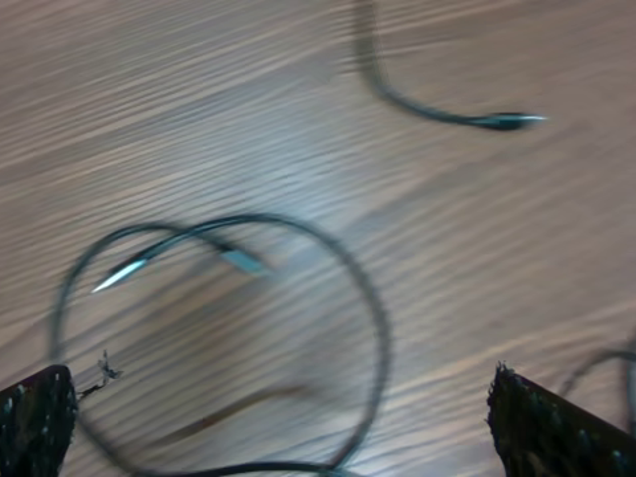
Compare pixel x=44, y=139 with the silver-tipped plug at x=516, y=121: which one is closer to the camera? Tell me briefly.
=> Depth-wise, of pixel x=44, y=139 and the silver-tipped plug at x=516, y=121, the nearer is pixel x=44, y=139.
What's the spatial distance between pixel x=225, y=343 and the silver-tipped plug at x=516, y=121 (inches)? Tell me briefly.
=> Between pixel x=225, y=343 and the silver-tipped plug at x=516, y=121, the distance is 9.5 in.
From this vantage point, how far off is pixel x=225, y=343 (inches)? Tell me briefly.
=> Pixel x=225, y=343 sits 10.4 in from the camera.
How much distance lies between pixel x=367, y=146 and pixel x=602, y=301, point to point (inches)? Tell me briefly.
=> The distance separating pixel x=367, y=146 and pixel x=602, y=301 is roughly 7.5 in.
Calculate the distance from pixel x=354, y=206 to pixel x=45, y=260. I need it in inches. Tell me briefly.
=> The distance separating pixel x=354, y=206 and pixel x=45, y=260 is roughly 7.6 in.
What's the camera depth reading for pixel x=354, y=206 (inches)? Tell me briefly.
=> In this image, the depth of pixel x=354, y=206 is roughly 11.0 in.
closer one? pixel x=602, y=301 / pixel x=45, y=260
Tell me briefly.
=> Between pixel x=602, y=301 and pixel x=45, y=260, the lens is nearest to pixel x=45, y=260.
